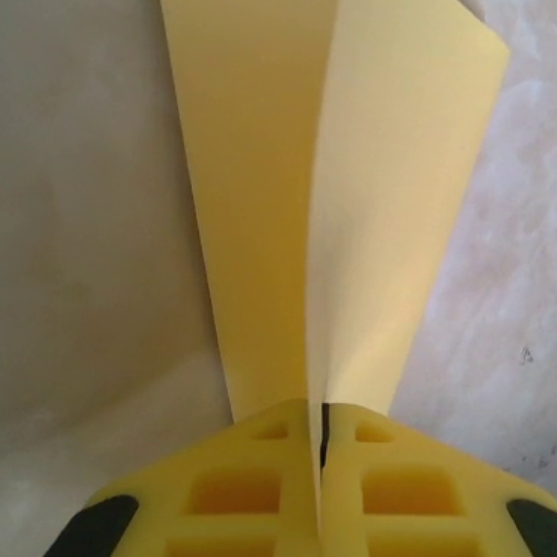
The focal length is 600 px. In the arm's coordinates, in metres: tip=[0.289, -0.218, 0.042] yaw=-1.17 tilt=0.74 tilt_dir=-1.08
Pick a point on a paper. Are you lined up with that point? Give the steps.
Paper: at (360, 204)
Going straight down, the gripper lands at: (227, 359)
Error right in the image ≈ 0.031 m
Error up in the image ≈ 0.024 m
Image right, in the arm's axes = (cos(yaw), sin(yaw)) = (cos(-1.17), sin(-1.17)) = (0.390, -0.921)
Image up, in the arm's axes = (-sin(yaw), cos(yaw)) = (0.921, 0.390)
Move = error right × image right + error up × image up = 0.031 × (0.390, -0.921) + 0.024 × (0.921, 0.390) = (0.034, -0.019) m
Goal = tip + move = (0.289, -0.218) + (0.034, -0.019) = (0.323, -0.237) m
Distance to move = √(0.034² + (-0.019)²) = 0.039 m
Lined up (within 0.02 m)? 0.039 ≥ 0.02, so no
